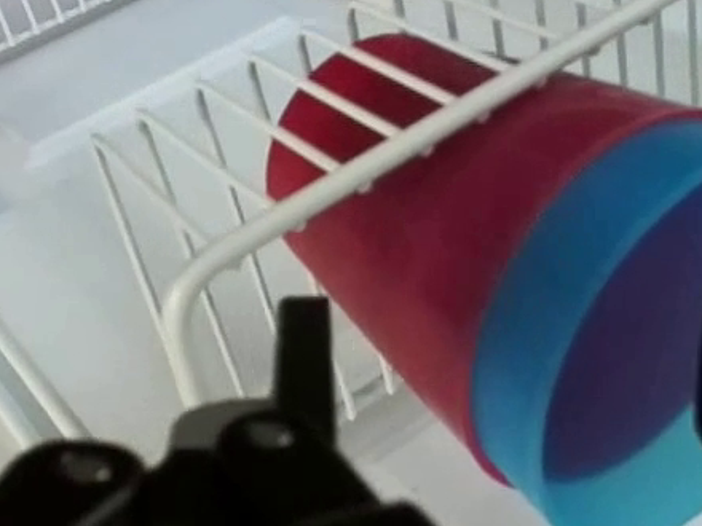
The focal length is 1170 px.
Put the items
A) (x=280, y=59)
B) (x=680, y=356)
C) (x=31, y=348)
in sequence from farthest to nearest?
(x=280, y=59)
(x=31, y=348)
(x=680, y=356)

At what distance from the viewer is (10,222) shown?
437 millimetres

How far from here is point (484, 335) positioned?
187 mm

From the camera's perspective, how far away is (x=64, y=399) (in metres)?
0.35

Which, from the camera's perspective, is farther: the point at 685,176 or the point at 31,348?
the point at 31,348

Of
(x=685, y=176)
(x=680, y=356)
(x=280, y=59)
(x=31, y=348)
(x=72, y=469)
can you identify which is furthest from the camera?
(x=280, y=59)

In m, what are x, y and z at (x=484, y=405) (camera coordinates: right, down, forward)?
(0.021, 0.023, 0.190)

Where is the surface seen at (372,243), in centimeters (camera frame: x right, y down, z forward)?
(0.4, -0.4, 20.9)

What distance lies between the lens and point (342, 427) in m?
0.32

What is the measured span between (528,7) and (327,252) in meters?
0.28

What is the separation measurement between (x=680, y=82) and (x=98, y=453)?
12.84 inches

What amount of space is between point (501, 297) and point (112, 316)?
0.22 metres

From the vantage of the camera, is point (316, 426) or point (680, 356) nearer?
point (316, 426)

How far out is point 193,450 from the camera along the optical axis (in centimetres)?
12.7

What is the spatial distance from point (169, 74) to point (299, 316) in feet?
1.21

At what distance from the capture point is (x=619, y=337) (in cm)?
20.4

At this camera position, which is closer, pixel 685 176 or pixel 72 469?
pixel 72 469

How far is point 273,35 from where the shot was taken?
0.51 m

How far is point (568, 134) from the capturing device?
0.19 metres

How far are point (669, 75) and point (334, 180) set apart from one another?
251 mm

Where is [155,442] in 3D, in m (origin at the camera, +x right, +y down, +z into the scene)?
(-0.054, 0.050, 0.325)

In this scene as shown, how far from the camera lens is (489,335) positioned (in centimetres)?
18.6
